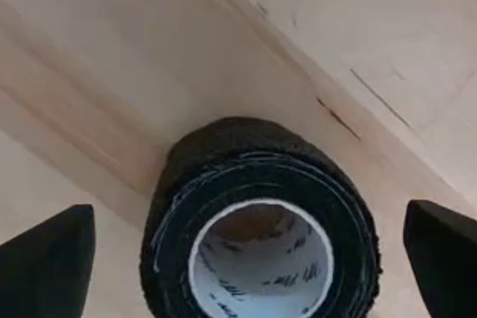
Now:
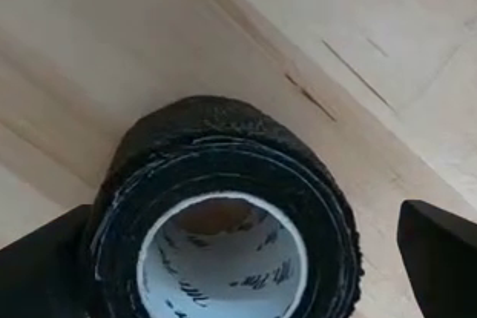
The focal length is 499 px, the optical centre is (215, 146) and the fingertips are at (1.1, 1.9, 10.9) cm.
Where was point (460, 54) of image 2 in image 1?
[474, 81]
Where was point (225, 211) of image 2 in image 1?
[262, 218]
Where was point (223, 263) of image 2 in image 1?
[255, 266]
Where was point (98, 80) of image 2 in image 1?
[149, 101]
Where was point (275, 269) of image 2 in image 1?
[304, 269]
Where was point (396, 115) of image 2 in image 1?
[415, 136]
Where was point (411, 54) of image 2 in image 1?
[430, 81]
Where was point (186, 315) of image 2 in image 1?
[227, 306]
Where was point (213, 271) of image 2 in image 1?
[247, 272]
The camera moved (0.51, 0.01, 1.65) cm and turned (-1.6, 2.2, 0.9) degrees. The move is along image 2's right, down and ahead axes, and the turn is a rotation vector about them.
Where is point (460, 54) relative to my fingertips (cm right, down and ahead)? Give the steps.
Match in image 1: (474, 81)
Lens distortion: small
Corrected for the turn = (474, 81) rotated by (1.6, -2.2, -0.9) degrees = (450, 64)
Disparity in x = 450 − 460 = -10 px
Pixels from centre = 450 − 215 = 235 px
Depth = (focal length × move right − pixels from centre × move ahead) / disparity = (499 × 0.51 − 235 × 1.65) / (-10) = (254.49 − 387.75) / (-10) = -133.26 / (-10) = 13.3 cm
Right of the camera = (x − centre x) × depth / focal length = (460 − 215) × 13.3 / 499 = 6.5 cm
Down from the camera = (y − centre y) × depth / focal length = (54 − 146) × 13.3 / 499 = -2.5 cm
Offset = (right, down, depth) − fingertips = (6.5, -2.5, 13.3) − (1.1, 1.9, 10.9) = (5.4, -4.4, 2.4) cm
Between the fingers? no
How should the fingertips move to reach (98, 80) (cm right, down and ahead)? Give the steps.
Match in image 1: (149, 101)
Lens distortion: small
Corrected for the turn = (149, 101) rotated by (1.6, -2.2, -0.9) degrees = (128, 88)
Disparity in x = 128 − 98 = 30 px
Pixels from centre = 128 − 215 = -87 px
Depth = (focal length × move right − pixels from centre × move ahead) / disparity = (499 × 0.51 − (-87) × 1.65) / 30 = (254.49 − (-143.55)) / 30 = 398.04 / 30 = 13.3 cm
Right of the camera = (x − centre x) × depth / focal length = (98 − 215) × 13.3 / 499 = -3.1 cm
Down from the camera = (y − centre y) × depth / focal length = (80 − 146) × 13.3 / 499 = -1.8 cm
Offset = (right, down, depth) − fingertips = (-3.1, -1.8, 13.3) − (1.1, 1.9, 10.9) = (-4.2, -3.7, 2.4) cm
Between the fingers? no
